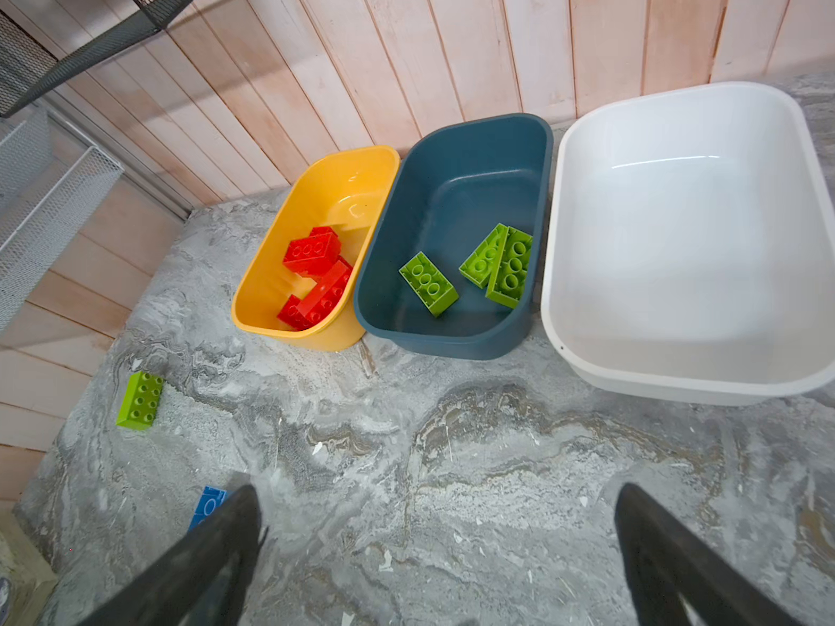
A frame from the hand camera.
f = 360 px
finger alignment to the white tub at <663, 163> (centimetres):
right by 21, then up by 5
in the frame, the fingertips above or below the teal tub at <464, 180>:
below
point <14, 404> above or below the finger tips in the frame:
above
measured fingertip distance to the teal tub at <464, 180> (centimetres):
40
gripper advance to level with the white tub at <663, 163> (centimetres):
31
